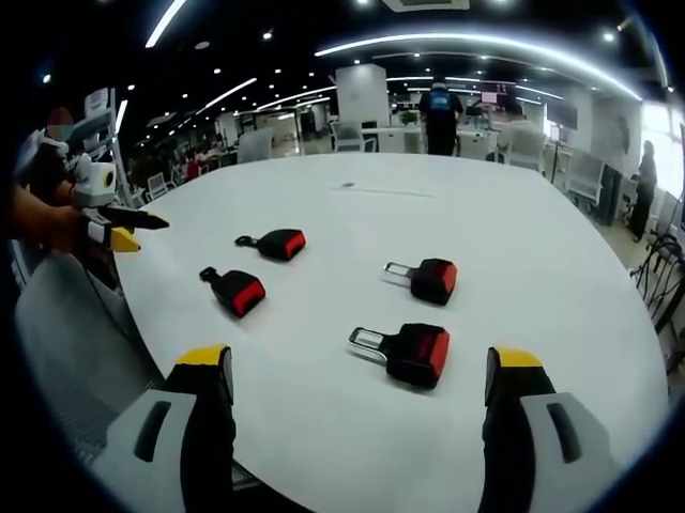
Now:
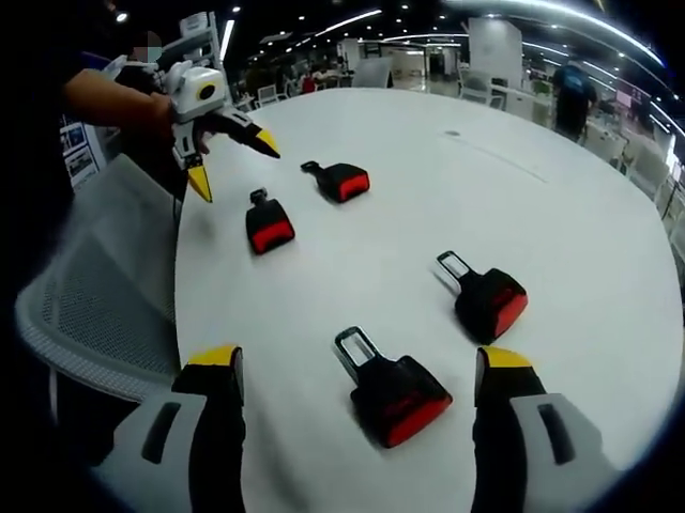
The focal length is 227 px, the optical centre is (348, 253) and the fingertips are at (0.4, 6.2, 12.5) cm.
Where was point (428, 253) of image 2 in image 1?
[373, 270]
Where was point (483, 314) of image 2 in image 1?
[433, 285]
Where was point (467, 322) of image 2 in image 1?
[424, 297]
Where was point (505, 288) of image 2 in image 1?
[438, 265]
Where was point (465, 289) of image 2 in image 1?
[413, 278]
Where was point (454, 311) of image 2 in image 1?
[412, 295]
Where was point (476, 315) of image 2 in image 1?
[429, 288]
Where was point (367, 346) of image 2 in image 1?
[374, 334]
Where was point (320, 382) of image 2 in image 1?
[355, 375]
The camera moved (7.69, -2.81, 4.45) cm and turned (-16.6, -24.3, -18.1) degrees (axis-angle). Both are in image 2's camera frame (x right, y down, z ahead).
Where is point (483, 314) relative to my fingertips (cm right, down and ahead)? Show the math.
Same point in image 1: (433, 285)
Lens distortion: too large to triangulate
Estimated depth: about 13.4 cm
Right of the camera: about 9.3 cm
Down from the camera: about 4.3 cm
From the fingertips = (right, down, depth) - fingertips = (9.3, 4.3, 13.4) - (0.4, 6.2, 12.5) = (8.9, -1.9, 0.9) cm
Between the fingers? no
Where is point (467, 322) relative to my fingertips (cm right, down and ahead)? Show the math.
Same point in image 1: (424, 297)
Lens distortion: too large to triangulate
Estimated depth: about 15.1 cm
Right of the camera: about 9.0 cm
Down from the camera: about 5.3 cm
From the fingertips = (right, down, depth) - fingertips = (9.0, 5.3, 15.1) - (0.4, 6.2, 12.5) = (8.6, -0.9, 2.6) cm
Between the fingers? no
